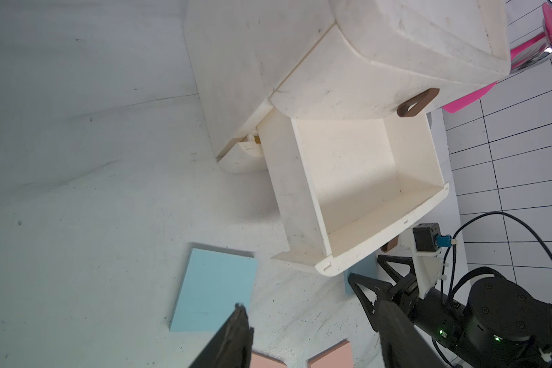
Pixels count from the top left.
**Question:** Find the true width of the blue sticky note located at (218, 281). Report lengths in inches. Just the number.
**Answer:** 3.1

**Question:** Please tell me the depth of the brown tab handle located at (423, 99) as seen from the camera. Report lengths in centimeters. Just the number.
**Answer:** 21.5

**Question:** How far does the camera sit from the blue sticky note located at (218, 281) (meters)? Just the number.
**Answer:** 0.264

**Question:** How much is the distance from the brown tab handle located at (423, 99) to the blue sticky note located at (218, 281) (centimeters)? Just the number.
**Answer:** 28.1

